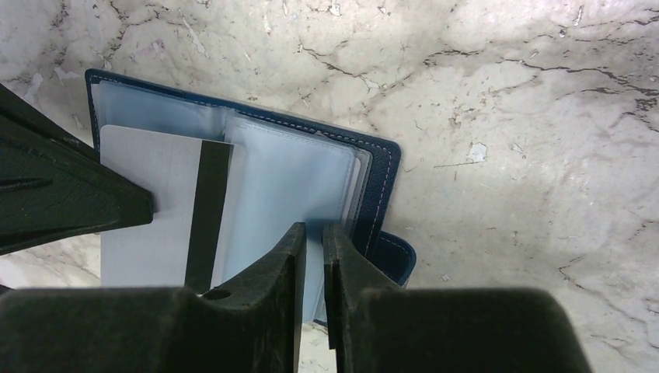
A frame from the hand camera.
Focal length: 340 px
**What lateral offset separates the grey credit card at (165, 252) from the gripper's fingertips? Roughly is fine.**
3 inches left

